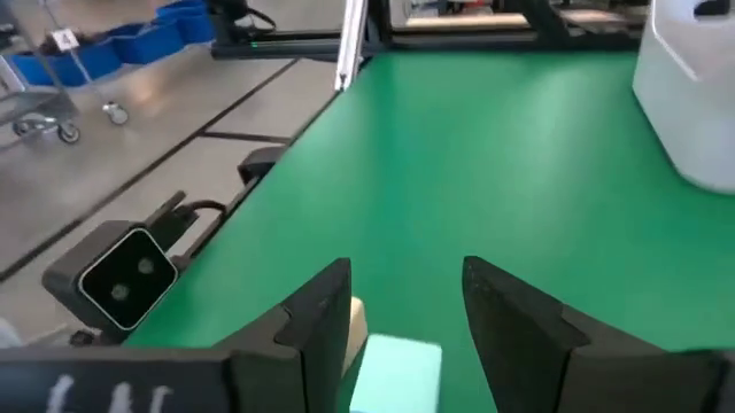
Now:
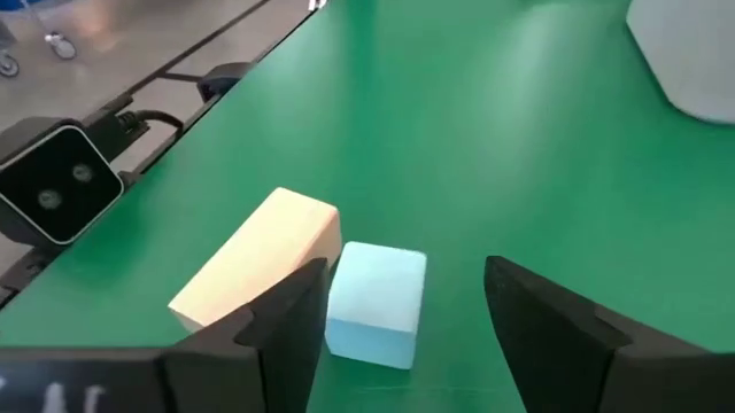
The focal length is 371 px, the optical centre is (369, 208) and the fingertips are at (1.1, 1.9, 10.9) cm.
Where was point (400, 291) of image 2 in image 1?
[418, 387]
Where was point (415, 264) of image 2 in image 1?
[431, 357]
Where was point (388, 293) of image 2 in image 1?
[407, 389]
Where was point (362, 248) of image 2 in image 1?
[383, 341]
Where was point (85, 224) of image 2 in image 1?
[145, 310]
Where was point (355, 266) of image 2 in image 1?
[377, 361]
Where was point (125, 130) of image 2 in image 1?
[179, 220]
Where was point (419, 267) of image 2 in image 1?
[435, 361]
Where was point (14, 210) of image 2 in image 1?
[93, 304]
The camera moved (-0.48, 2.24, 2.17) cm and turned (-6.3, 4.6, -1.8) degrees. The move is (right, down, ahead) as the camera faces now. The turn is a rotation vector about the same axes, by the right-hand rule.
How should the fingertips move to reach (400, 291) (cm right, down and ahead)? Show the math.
In image 1: (418, 387)
Lens distortion: small
Without the rotation = (418, 387) rotated by (6.3, -4.6, 1.8) degrees = (382, 339)
Disparity in y = 339 - 291 = 48 px
Pixels from centre = 339 - 208 = 131 px
Depth = (focal length * move down - pixels from centre * move ahead) / disparity = (371 * 2.24 - 131 * 2.17) / 48 = (831.04 - 284.27) / 48 = 546.77 / 48 = 11.4 cm
Right of the camera = (x - centre x) * depth / focal length = (400 - 369) * 11.4 / 371 = 1.0 cm
Down from the camera = (y - centre y) * depth / focal length = (291 - 208) * 11.4 / 371 = 2.6 cm
Offset = (right, down, depth) - fingertips = (1.0, 2.6, 11.4) - (1.1, 1.9, 10.9) = (-0.1, 0.7, 0.5) cm
Between the fingers? yes
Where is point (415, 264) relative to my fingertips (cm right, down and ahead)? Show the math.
In image 1: (431, 357)
Lens distortion: small
Without the rotation = (431, 357) rotated by (6.3, -4.6, 1.8) degrees = (395, 312)
Disparity in y = 312 - 264 = 48 px
Pixels from centre = 312 - 208 = 104 px
Depth = (focal length * move down - pixels from centre * move ahead) / disparity = (371 * 2.24 - 104 * 2.17) / 48 = (831.04 - 225.68) / 48 = 605.36 / 48 = 12.6 cm
Right of the camera = (x - centre x) * depth / focal length = (415 - 369) * 12.6 / 371 = 1.6 cm
Down from the camera = (y - centre y) * depth / focal length = (264 - 208) * 12.6 / 371 = 1.9 cm
Offset = (right, down, depth) - fingertips = (1.6, 1.9, 12.6) - (1.1, 1.9, 10.9) = (0.5, 0.0, 1.7) cm
Between the fingers? no
